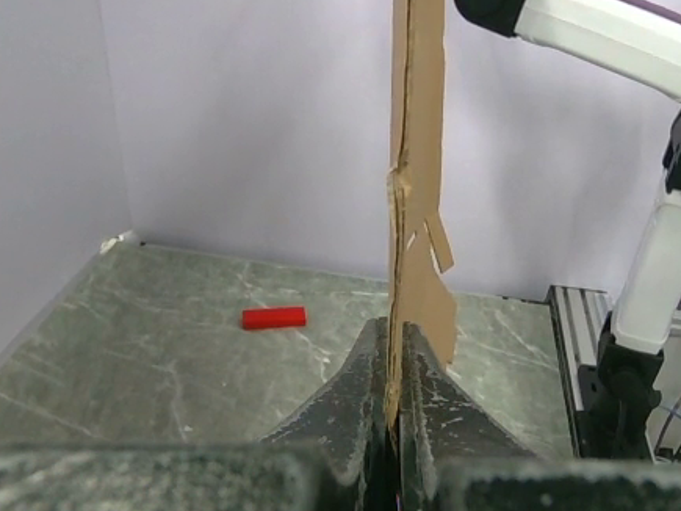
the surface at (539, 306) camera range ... 0.941m
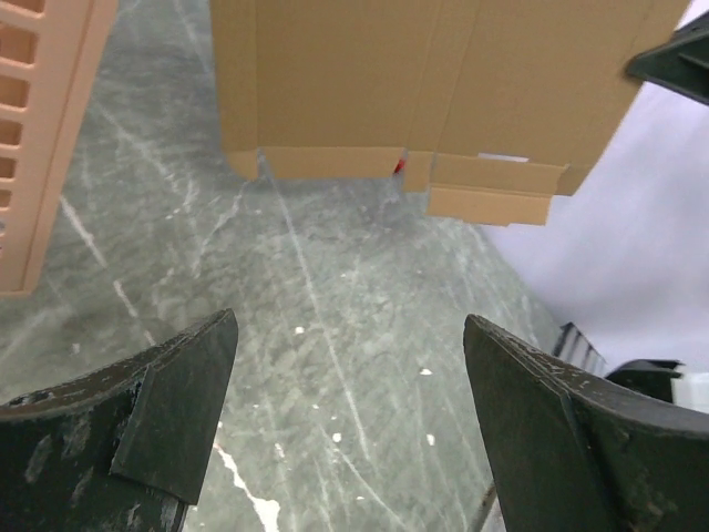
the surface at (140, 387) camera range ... 0.085m
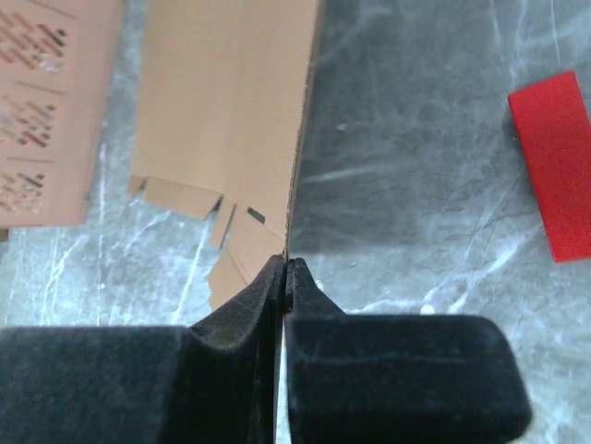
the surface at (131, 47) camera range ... 0.406m
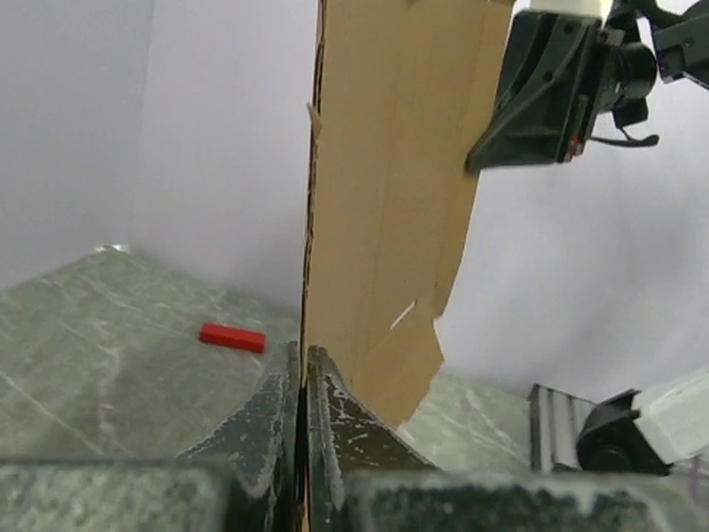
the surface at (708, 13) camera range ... 0.431m
